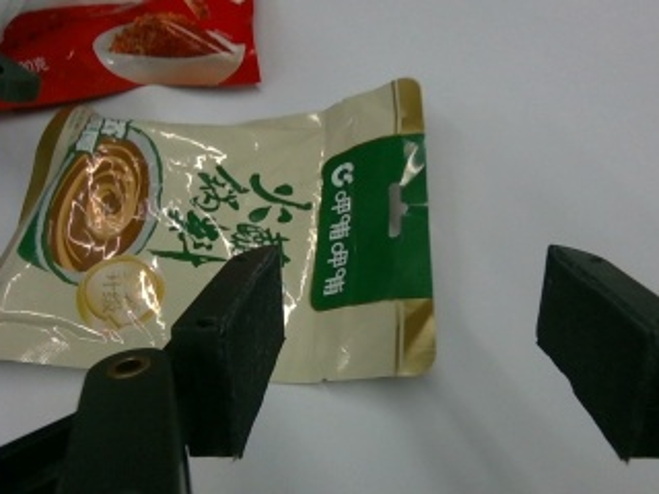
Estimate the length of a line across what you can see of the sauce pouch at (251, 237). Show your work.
Actual span ≈ 16.4 cm
Edges: (5, 252), (426, 227)
Apparent span = √((426 − 5)² + (252 − 227)²) = 422 px
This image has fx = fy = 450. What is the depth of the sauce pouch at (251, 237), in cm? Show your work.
Distance from the camera = focal length × actual span ÷ apparent span = 450 × 16.4 ÷ 422 = 17.5 cm
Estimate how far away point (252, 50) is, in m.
0.224
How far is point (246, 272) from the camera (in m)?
0.083
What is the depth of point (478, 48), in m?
0.256
